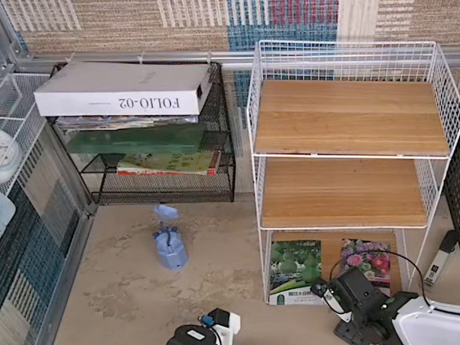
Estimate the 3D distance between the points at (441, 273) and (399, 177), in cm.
26.4
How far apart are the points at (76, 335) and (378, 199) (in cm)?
67.0
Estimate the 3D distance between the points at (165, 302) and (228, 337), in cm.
34.0
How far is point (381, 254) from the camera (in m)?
1.100
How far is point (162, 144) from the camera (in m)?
0.958
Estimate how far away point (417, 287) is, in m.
1.050
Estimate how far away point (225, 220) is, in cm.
118.4
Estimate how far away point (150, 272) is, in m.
1.085
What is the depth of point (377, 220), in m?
0.847
